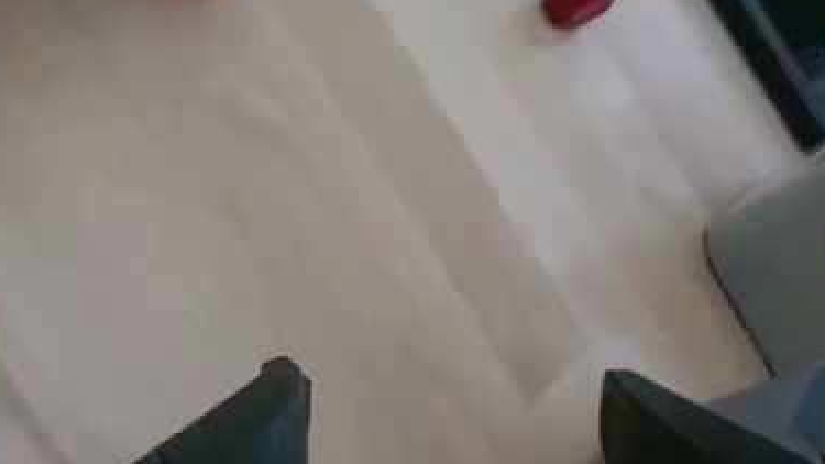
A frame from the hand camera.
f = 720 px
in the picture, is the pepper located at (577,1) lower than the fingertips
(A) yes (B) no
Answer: B
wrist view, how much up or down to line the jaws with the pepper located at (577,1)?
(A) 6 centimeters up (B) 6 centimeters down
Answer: A
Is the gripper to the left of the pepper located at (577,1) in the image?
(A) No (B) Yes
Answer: B
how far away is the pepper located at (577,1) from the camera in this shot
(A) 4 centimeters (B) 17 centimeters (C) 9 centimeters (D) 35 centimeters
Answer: D
